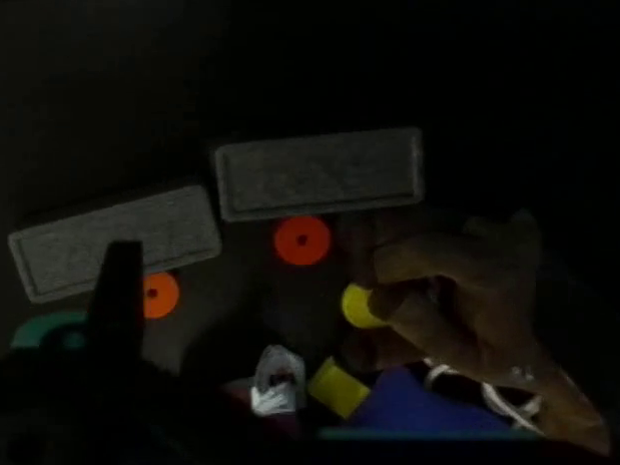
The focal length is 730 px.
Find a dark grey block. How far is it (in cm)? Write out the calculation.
Location: (348, 171)
Edge pixels: (219, 184), (420, 165)
Size in pixels = sqrt((420 - 219)^2 + (184 - 165)^2) = 202 px
True size ≈ 12.2 cm
Depth = focal length * true size / size in pixels = 730 * 12.2 / 202 = 44.1 cm
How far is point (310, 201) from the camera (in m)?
0.447
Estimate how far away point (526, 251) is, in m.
0.450
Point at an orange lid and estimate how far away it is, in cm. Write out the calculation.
Location: (303, 237)
Edge pixels: (273, 241), (331, 241)
Size in pixels = 331 - 273 = 58 px
True size ≈ 3.7 cm
Depth = focal length * true size / size in pixels = 730 * 3.7 / 58 = 46.6 cm
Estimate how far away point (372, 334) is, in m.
0.488
